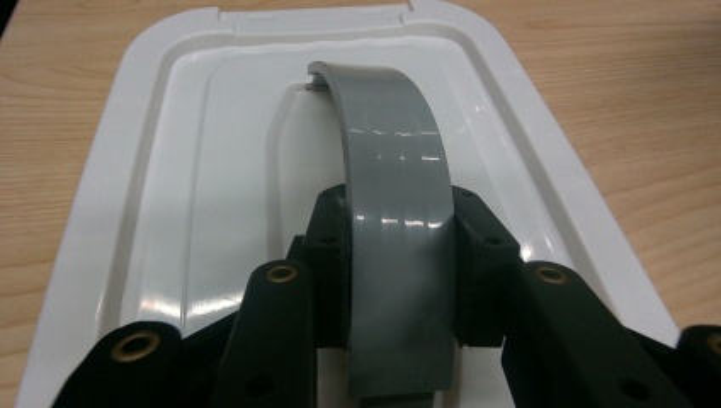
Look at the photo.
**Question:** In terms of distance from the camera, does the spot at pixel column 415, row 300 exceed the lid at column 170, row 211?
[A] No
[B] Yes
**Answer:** [A]

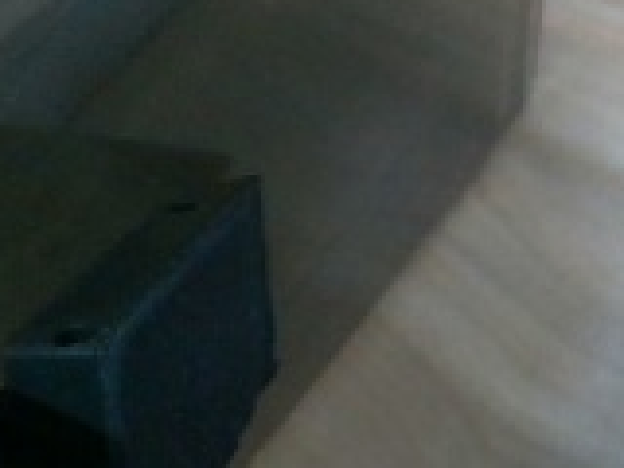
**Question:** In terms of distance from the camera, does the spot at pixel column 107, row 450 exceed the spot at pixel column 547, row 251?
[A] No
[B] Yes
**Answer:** [A]

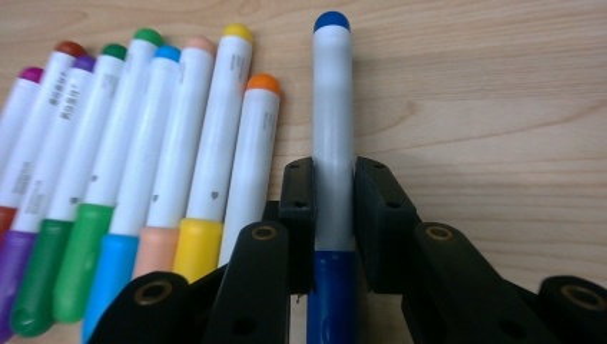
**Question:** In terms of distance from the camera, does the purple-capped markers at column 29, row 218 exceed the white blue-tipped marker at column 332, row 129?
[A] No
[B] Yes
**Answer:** [B]

